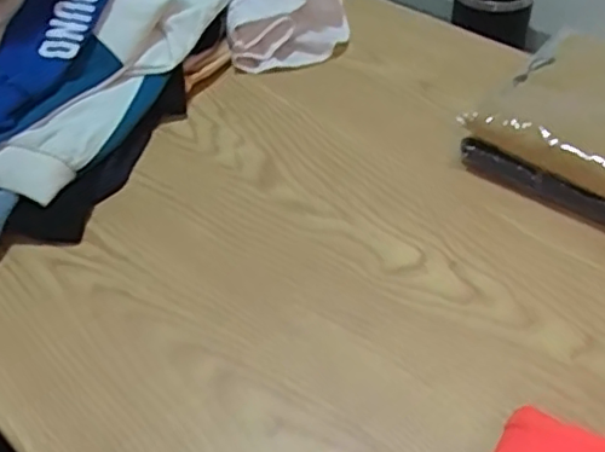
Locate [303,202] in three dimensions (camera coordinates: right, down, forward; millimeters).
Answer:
(1, -19, 559)

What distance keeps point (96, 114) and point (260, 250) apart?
200mm

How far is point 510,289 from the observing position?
480mm

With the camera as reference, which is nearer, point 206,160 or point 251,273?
point 251,273

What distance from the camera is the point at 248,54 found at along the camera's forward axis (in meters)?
0.71

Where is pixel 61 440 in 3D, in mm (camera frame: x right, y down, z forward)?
(-143, 128, 414)

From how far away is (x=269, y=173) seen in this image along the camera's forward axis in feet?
1.91

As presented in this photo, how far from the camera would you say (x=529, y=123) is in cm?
51.8

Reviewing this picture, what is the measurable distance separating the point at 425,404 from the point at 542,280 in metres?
0.14

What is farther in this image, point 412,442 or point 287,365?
point 287,365

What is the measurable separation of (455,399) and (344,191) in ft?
0.70

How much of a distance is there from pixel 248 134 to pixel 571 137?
0.911 feet

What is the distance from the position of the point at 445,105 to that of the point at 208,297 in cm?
31.3

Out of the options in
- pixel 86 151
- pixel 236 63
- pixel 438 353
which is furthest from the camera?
pixel 236 63

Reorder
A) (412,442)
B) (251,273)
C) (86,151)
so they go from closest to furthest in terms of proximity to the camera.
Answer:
(412,442) → (251,273) → (86,151)

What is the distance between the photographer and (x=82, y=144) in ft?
1.88

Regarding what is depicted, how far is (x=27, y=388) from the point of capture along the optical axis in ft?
1.45

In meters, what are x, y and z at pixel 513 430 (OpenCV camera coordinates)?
(0.116, 0.113, 0.372)

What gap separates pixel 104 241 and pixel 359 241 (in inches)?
7.80

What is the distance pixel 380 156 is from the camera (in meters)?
0.59

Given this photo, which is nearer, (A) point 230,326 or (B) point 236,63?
(A) point 230,326

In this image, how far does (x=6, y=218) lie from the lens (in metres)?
0.53

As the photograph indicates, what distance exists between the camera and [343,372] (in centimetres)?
43.3
